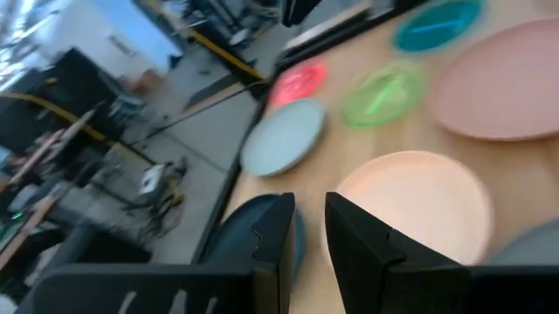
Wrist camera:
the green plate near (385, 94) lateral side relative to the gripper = Right
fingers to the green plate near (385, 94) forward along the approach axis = 16.3 in
